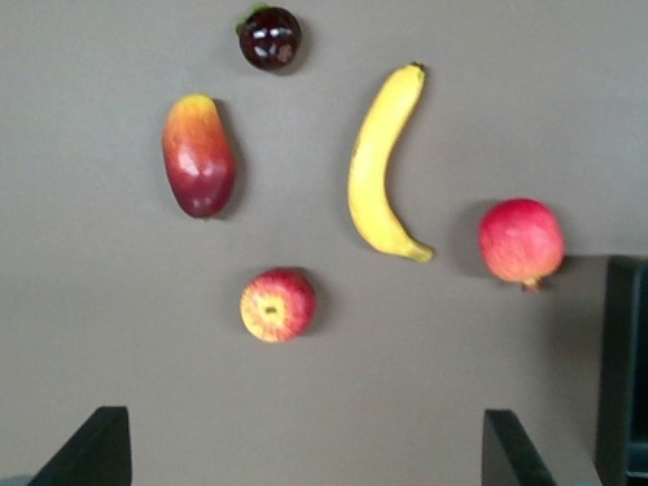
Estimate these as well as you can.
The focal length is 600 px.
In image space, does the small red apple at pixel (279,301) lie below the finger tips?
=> No.
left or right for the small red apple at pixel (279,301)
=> I'm going with left.
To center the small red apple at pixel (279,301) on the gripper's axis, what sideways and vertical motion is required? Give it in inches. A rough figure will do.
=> The gripper should go 2 inches left and 2 inches down.
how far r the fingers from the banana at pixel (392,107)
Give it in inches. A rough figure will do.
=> I estimate 17 inches.
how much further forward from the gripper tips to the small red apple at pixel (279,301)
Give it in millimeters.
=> 396 millimeters.
